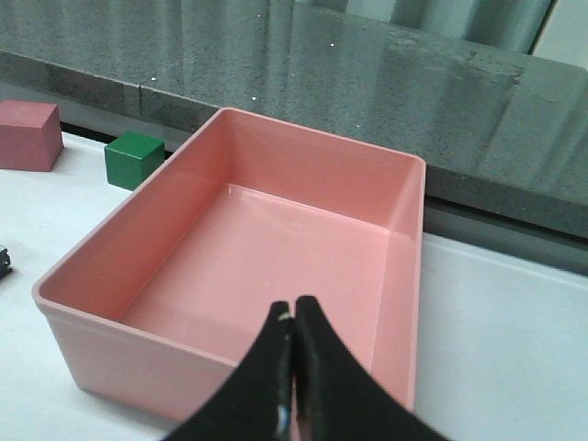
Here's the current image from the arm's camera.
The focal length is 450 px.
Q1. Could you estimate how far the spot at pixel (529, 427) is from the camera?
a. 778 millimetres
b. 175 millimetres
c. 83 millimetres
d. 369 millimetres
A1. d

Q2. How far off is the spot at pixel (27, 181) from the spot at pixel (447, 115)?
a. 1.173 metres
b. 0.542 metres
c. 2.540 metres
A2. b

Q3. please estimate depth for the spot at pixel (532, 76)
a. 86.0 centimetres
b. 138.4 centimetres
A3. a

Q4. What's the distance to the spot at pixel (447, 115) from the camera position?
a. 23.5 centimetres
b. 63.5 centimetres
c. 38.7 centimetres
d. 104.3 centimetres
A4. b

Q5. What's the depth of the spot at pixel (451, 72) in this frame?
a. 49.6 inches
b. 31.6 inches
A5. b

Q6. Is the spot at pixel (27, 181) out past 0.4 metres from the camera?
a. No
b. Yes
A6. b

